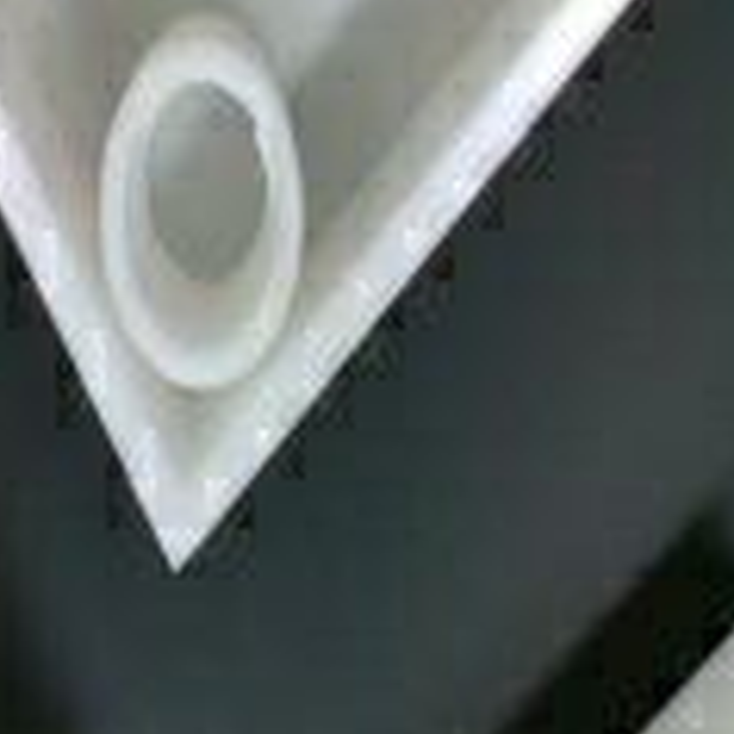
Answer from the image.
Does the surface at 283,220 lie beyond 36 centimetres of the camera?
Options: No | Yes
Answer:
No
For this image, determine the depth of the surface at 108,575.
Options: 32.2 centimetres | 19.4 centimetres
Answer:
19.4 centimetres
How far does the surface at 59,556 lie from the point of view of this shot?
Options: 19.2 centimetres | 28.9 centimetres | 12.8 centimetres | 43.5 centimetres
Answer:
19.2 centimetres
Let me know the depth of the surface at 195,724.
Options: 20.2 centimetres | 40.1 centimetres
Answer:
20.2 centimetres
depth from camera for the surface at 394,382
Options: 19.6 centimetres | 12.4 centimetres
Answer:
19.6 centimetres
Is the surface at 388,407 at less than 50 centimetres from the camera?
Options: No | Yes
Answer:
Yes
